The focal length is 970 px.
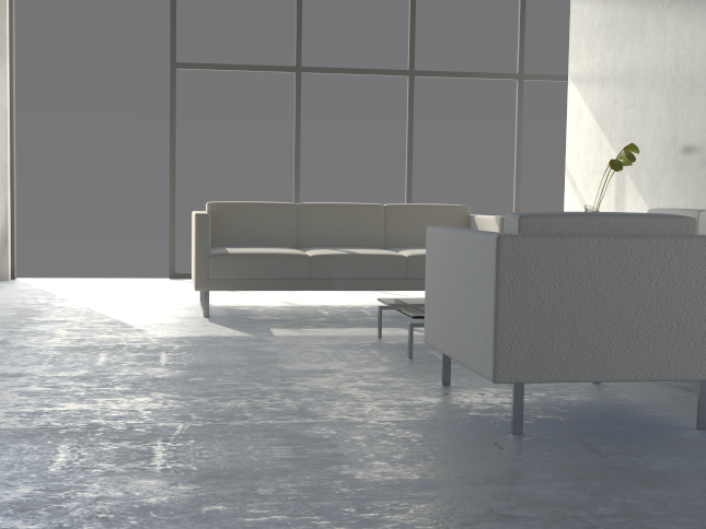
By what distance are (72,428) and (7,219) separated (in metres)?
5.10

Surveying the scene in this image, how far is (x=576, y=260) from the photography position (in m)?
2.88

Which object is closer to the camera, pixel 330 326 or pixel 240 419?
pixel 240 419

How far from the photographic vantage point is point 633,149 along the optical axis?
593cm

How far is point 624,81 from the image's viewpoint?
255 inches

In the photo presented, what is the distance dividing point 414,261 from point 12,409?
3.01 metres

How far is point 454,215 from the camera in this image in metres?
6.33

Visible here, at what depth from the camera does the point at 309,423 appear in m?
2.98

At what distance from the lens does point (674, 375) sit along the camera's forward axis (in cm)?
297

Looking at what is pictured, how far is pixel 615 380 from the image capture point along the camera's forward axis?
2.94 metres

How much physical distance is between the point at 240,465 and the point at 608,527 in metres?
0.93

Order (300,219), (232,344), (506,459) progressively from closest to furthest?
(506,459), (232,344), (300,219)

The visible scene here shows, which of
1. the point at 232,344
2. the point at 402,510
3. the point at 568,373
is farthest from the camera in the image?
the point at 232,344

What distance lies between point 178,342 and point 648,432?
2.33 meters

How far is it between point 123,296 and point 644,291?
4.32m

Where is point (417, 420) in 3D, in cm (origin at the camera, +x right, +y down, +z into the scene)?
(20, 49, 306)

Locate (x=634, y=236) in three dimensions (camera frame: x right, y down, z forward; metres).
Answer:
(0.83, -0.08, 2.92)

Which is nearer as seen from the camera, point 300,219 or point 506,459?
point 506,459

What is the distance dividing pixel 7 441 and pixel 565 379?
1.62 m

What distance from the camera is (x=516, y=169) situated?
842 cm

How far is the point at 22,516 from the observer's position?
2.07 metres

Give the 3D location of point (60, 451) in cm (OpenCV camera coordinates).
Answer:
(-79, 51, 259)
